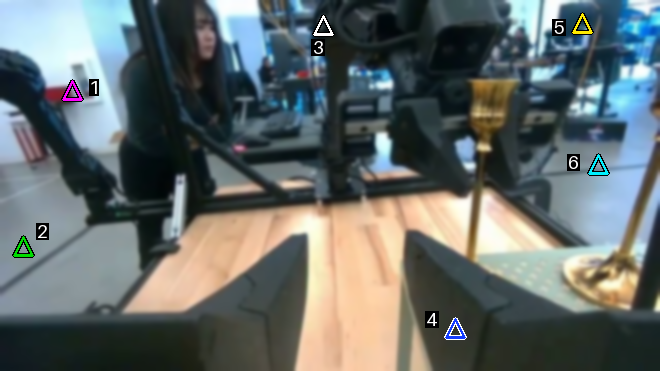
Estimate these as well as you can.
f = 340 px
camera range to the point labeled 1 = 14.6 feet
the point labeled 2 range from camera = 8.2 feet
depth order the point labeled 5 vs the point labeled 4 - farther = the point labeled 5
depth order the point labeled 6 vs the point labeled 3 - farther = the point labeled 6
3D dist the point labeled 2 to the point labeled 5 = 18.4 feet
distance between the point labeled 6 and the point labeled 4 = 12.1 feet
